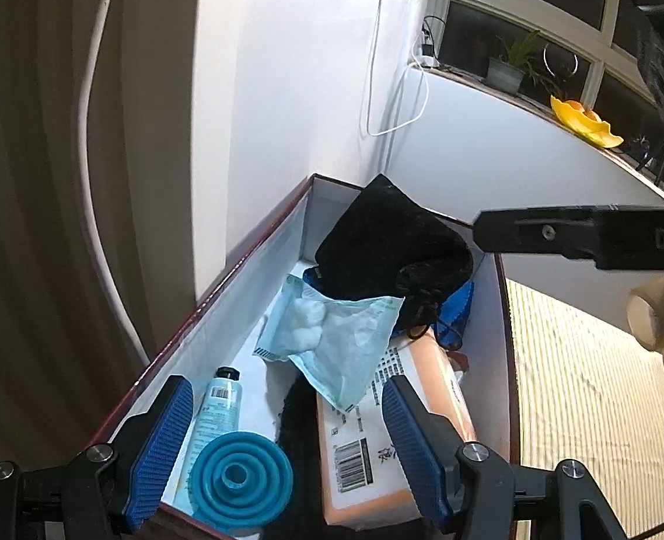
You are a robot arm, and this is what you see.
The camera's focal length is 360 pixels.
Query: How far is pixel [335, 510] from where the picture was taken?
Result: 15.2 centimeters.
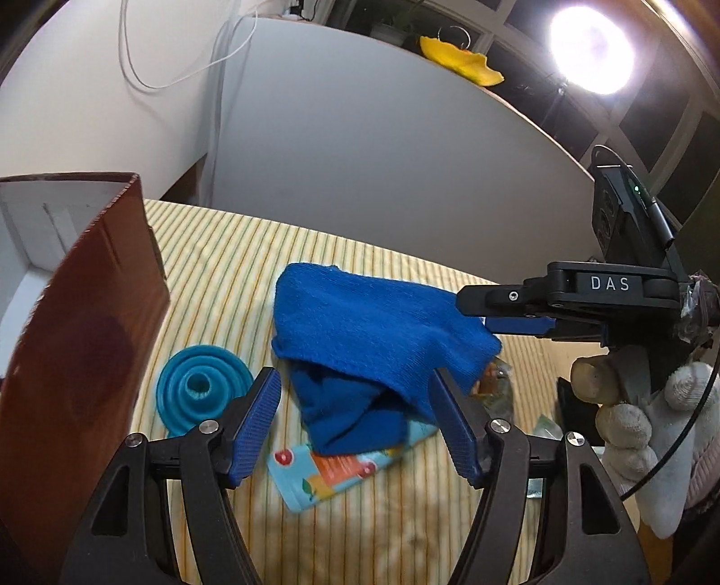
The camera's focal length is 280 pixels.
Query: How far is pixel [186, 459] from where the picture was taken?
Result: 5.5 centimeters.
